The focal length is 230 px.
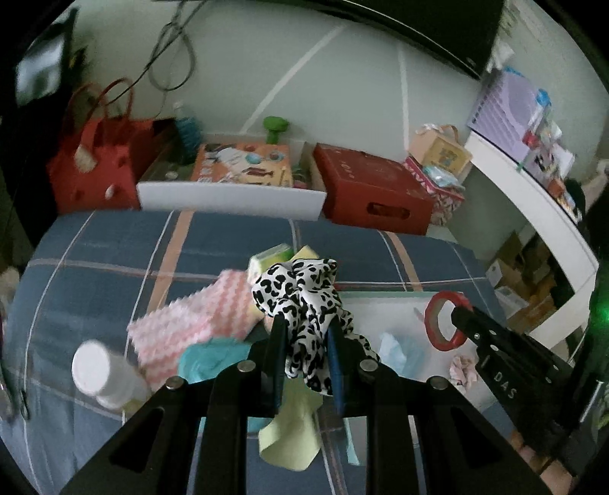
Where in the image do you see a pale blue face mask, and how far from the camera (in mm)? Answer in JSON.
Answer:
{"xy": [400, 348], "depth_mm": 276}

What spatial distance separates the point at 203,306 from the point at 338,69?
2.267 ft

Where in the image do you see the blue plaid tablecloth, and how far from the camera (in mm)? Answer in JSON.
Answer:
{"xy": [113, 243], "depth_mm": 308}

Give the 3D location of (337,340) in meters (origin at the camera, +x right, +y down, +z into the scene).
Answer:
(0.015, 0.034, 0.097)

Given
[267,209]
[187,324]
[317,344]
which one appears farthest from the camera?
[267,209]

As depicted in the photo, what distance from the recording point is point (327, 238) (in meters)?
0.44

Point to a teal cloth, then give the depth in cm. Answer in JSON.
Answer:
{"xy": [209, 356], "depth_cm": 17.7}

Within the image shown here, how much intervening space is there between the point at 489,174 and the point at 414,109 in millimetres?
340

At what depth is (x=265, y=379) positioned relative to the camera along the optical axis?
0.07 meters

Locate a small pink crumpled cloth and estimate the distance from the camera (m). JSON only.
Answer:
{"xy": [462, 371], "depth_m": 0.274}

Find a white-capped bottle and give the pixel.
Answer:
[97,371]

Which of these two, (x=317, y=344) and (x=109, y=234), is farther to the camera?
(x=109, y=234)

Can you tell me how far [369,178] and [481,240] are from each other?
3.890ft

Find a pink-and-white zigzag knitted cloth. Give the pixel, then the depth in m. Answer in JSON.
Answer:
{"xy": [178, 327], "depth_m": 0.255}

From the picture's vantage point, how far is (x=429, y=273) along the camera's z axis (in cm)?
44.3

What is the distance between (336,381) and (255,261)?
235 millimetres

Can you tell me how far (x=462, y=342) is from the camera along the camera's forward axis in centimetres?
16.5

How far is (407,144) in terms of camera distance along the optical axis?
71.0 centimetres

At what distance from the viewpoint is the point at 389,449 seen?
0.04 metres

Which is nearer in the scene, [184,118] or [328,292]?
[328,292]

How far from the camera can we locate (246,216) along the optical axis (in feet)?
1.42

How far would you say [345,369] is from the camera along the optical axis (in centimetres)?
7.9

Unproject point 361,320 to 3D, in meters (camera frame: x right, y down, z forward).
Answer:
(0.084, 0.085, 0.328)
